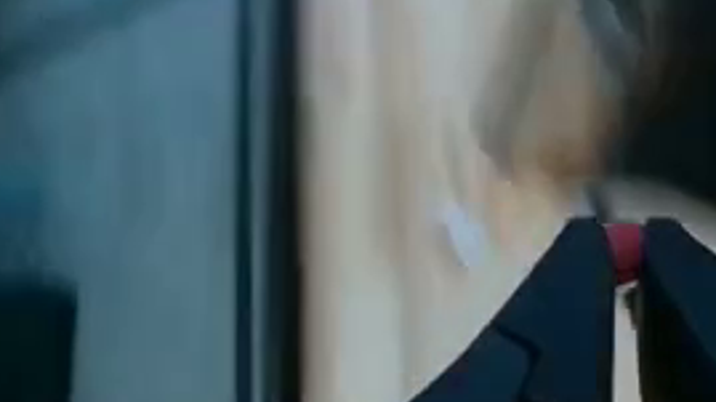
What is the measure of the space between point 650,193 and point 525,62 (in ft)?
0.360

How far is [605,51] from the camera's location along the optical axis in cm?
41.9

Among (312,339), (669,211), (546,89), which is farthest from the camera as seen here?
(312,339)

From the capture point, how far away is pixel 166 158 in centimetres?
256.8

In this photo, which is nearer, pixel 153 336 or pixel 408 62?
pixel 408 62

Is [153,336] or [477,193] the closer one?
[477,193]

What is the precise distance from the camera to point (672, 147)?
1.259 feet

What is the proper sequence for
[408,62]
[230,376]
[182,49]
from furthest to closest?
[182,49]
[230,376]
[408,62]

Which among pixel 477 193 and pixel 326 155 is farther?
pixel 326 155

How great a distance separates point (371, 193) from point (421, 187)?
0.046m

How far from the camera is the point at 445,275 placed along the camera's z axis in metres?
0.502

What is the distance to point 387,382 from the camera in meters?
0.536

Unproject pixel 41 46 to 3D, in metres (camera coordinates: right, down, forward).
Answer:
(-1.083, -0.554, 3.314)

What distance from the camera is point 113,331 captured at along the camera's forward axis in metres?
2.736

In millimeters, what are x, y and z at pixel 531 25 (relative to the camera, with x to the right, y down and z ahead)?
(94, -96, 461)

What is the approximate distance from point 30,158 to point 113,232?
0.700 meters

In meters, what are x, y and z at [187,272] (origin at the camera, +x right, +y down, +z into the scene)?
(-0.422, 0.180, 2.433)

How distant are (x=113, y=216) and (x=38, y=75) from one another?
807 mm

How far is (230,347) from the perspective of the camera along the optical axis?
7.387 feet

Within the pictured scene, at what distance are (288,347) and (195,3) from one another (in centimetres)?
204.8

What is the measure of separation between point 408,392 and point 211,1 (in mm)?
2074

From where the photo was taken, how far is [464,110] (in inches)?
19.59

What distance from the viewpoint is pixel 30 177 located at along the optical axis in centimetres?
324.2
